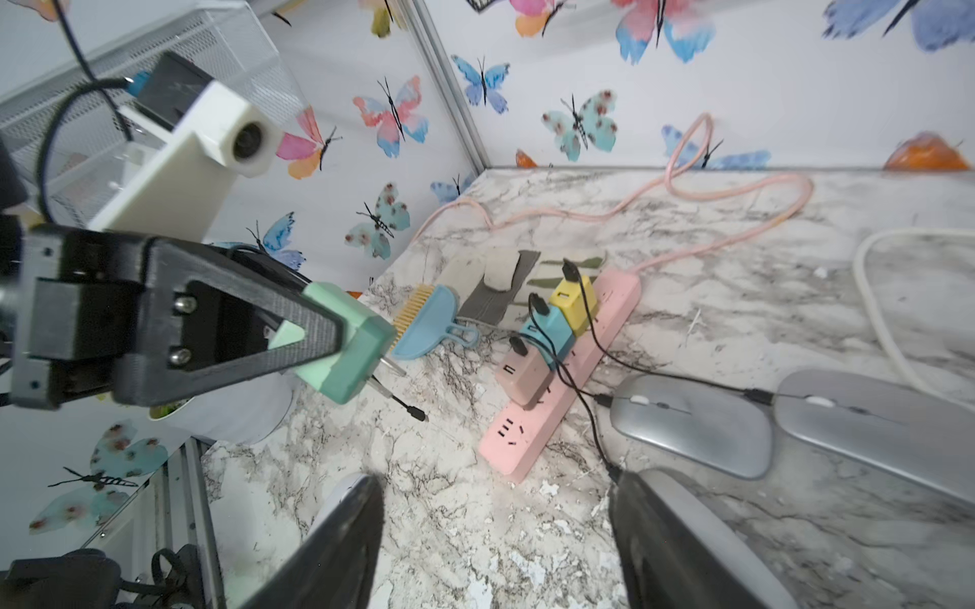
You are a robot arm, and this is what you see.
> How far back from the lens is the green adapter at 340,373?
15.9cm
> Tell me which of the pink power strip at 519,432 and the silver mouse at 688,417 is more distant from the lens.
The pink power strip
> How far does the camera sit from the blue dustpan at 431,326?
47.4cm
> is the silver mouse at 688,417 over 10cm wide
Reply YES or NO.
NO
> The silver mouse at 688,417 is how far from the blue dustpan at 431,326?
32.0cm
